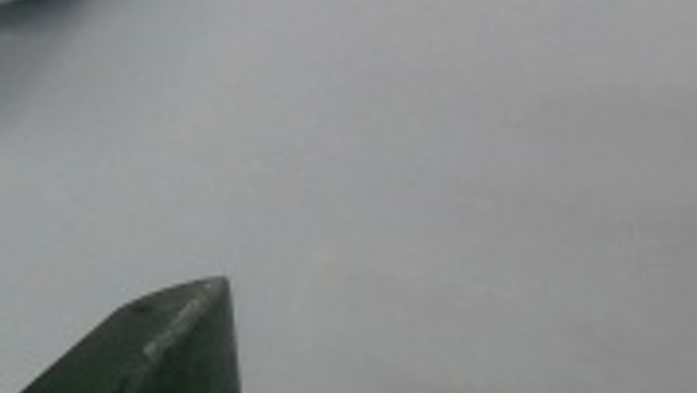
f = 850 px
From where this photo was taken, how far away is the point at [332, 227]? 6.4 inches
Camera-to-point at [278, 196] range? 6.8 inches
What is the depth value of the point at [134, 391]? 3.0 inches
Which of the point at [297, 250] or the point at [223, 149] is the shorter distance from the camera? The point at [297, 250]
Is the point at [348, 149] out past 3 inches from the camera? Return a boolean. True
Looking at this photo, what's the depth of the point at [336, 122]? 7.1 inches
How far is the point at [134, 391] located from the point at [348, 149]? 4.1 inches
